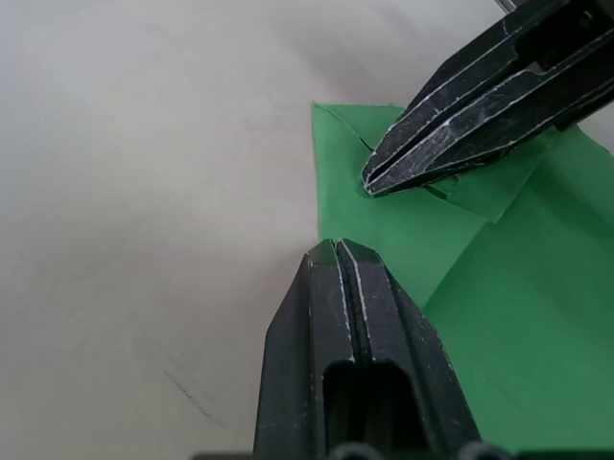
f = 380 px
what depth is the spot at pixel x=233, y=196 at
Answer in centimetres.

That's 11.1 centimetres.

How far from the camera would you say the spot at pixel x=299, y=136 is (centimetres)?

Roughly 12.8 centimetres.

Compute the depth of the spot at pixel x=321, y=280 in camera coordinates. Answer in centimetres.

The depth is 7.0 centimetres.

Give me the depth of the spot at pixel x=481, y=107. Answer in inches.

That's 3.9 inches.

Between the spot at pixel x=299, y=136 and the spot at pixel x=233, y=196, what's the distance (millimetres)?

Approximately 33 millimetres.

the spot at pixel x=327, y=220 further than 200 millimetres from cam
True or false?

false

